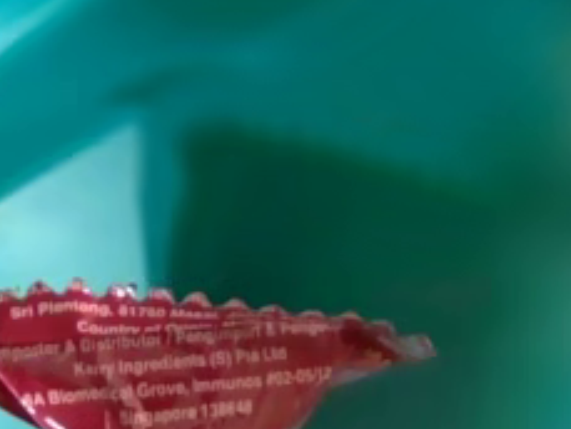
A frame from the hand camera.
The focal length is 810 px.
[request] At what distance from the camera does point <265, 233> appear? Round it. Answer in a sentence.
[reply] The depth is 0.08m.
[request] Point <332, 285> and point <265, 233>: distance? Round it. Tell me briefly.
[reply] Close to 0.01m.
[request] What's the distance between point <258, 335> and point <1, 188>? Round it. Answer in a sentence.
[reply] My estimate is 0.03m.
[request] What depth would a depth sensor at the camera report for point <235, 58>? Round it. Answer in a sentence.
[reply] Point <235, 58> sits about 0.08m away.
[request] What's the camera's distance to point <258, 335>? Round it. Tell me briefly.
[reply] 0.08m or so.
[request] From the camera, how far is point <28, 61>? Round it. Tell me briefly.
[reply] 0.08m, roughly.
[request] Let me check the distance from point <235, 58> to point <130, 357>. Round it. Tell me briefly.
[reply] About 0.03m, straight-line.
